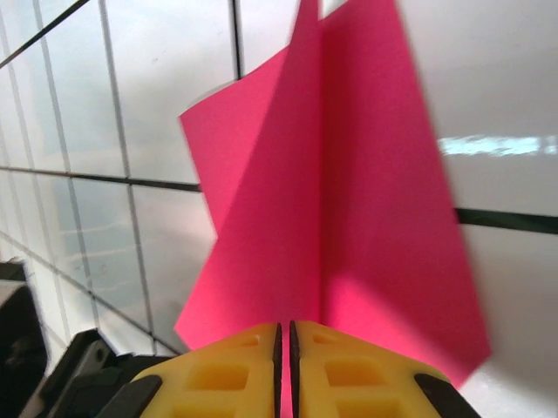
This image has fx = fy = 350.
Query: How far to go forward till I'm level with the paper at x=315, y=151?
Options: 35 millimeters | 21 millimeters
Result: 35 millimeters
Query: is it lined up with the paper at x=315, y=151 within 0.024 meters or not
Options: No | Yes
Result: No
